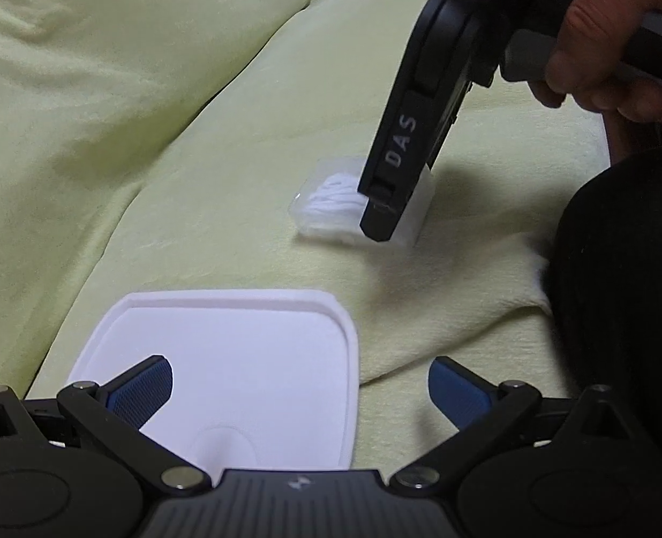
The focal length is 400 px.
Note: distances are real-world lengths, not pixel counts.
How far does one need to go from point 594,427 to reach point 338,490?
0.067 metres

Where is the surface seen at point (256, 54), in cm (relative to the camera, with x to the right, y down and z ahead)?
(-15.0, -45.0, 74.1)

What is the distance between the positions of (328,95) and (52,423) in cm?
51.1

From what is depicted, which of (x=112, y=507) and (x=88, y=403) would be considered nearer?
(x=112, y=507)

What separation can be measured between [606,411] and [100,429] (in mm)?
116

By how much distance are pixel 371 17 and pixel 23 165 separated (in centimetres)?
62.4

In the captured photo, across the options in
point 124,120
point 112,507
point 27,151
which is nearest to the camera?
point 112,507

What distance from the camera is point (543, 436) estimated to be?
0.085 m

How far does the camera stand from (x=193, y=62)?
608 millimetres

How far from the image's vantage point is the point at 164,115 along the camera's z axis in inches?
22.69

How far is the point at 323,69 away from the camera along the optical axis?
0.568 metres

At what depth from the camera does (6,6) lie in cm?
33.7

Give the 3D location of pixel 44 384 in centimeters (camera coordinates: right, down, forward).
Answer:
(-32.3, 13.4, 35.6)

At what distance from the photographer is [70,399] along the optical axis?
78 millimetres

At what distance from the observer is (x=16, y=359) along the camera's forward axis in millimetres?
354

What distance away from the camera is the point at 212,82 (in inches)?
25.78
